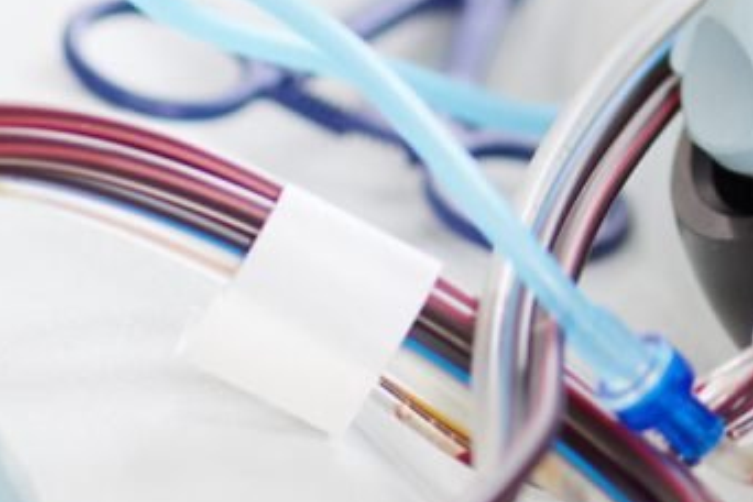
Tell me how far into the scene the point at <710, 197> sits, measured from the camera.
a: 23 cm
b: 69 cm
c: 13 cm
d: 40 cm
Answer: b
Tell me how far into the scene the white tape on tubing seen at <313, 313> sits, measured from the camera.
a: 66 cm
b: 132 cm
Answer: a
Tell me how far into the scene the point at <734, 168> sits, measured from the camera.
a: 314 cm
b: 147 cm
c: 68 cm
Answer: c
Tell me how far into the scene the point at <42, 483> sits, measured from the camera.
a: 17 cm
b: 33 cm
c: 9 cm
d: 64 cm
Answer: d
